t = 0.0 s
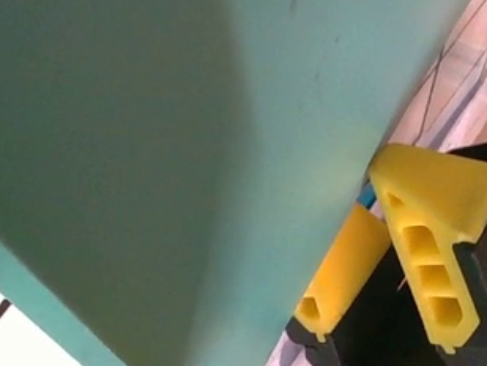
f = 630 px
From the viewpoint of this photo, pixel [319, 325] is 0.245m away.
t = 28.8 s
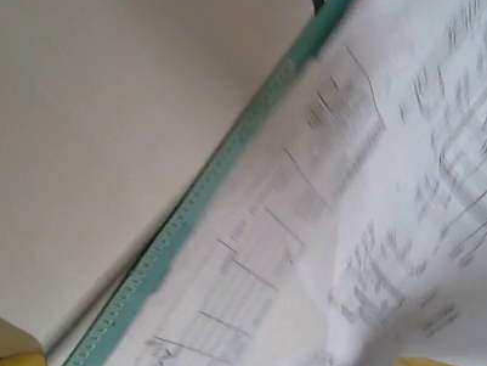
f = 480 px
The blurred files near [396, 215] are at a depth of 0.184m.
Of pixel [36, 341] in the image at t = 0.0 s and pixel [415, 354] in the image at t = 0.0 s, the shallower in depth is pixel [36, 341] in the image at t = 0.0 s.
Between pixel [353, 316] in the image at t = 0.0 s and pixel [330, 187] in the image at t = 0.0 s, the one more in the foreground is pixel [330, 187] in the image at t = 0.0 s.
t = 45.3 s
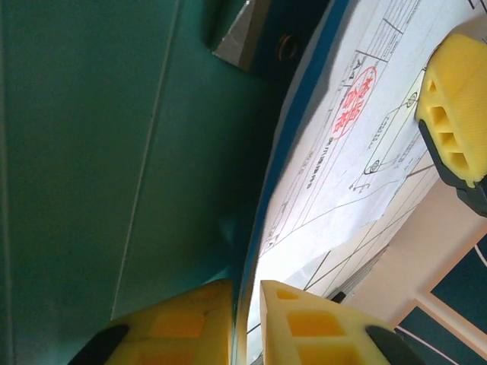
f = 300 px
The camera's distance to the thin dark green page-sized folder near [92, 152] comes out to 0.045m.
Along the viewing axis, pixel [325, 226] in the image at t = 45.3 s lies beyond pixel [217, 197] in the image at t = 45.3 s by 0.085m.
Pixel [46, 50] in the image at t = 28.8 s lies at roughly 0.070m from the camera.
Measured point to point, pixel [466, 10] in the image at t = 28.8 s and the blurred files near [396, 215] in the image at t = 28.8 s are 0.073m apart.
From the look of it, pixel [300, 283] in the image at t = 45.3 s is 0.217m from the camera.
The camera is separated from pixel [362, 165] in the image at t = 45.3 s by 0.143m.
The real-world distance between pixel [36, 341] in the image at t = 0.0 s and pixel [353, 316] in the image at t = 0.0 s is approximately 0.141m.
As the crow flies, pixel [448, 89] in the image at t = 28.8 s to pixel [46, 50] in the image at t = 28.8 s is 0.145m.
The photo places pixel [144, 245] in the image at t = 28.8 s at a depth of 0.098m.
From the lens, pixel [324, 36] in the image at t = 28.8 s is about 0.117m away.
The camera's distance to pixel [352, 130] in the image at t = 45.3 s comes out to 0.106m.
